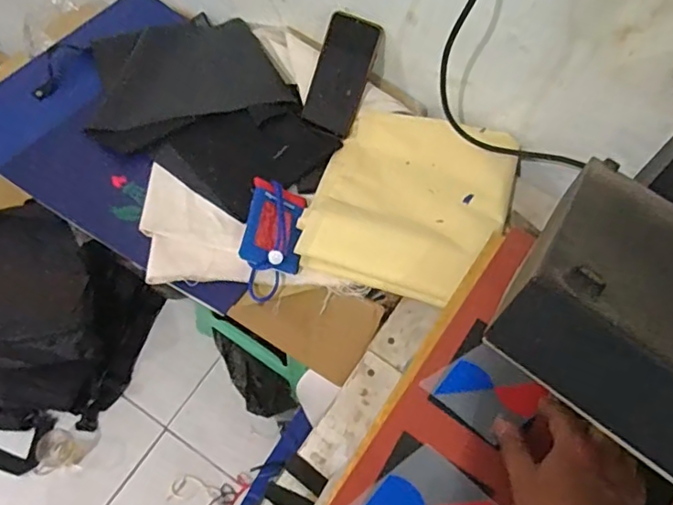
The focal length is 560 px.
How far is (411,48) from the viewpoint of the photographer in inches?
29.84

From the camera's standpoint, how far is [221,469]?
116.0 cm

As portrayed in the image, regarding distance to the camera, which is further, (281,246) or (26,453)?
(26,453)

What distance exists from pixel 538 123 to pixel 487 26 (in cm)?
15.0

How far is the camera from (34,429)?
1178mm

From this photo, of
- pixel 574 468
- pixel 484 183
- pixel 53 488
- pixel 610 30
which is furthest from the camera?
pixel 53 488

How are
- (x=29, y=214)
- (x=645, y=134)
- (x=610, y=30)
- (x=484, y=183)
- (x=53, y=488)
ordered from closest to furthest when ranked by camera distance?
1. (x=610, y=30)
2. (x=645, y=134)
3. (x=484, y=183)
4. (x=53, y=488)
5. (x=29, y=214)

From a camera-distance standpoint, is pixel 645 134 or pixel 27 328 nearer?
pixel 645 134

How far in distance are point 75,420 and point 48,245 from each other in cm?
39.9

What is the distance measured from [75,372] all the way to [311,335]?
2.332ft

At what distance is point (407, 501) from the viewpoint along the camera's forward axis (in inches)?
18.68

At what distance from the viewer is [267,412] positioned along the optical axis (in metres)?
1.196

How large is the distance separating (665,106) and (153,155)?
64.7cm

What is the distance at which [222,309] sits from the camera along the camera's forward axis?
678 mm

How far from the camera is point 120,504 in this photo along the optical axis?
113.5 cm

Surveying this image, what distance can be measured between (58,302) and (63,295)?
1.9cm

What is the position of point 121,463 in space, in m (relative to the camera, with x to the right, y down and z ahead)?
(-0.456, 0.446, 1.159)

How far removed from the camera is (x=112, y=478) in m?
1.149

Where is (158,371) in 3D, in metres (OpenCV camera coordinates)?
(-0.401, 0.269, 1.240)

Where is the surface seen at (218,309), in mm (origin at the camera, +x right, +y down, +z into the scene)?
(-146, 70, 680)

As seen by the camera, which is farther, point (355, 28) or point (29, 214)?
point (29, 214)

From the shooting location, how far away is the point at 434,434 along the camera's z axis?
0.501 m

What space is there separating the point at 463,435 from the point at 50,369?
99.7 cm
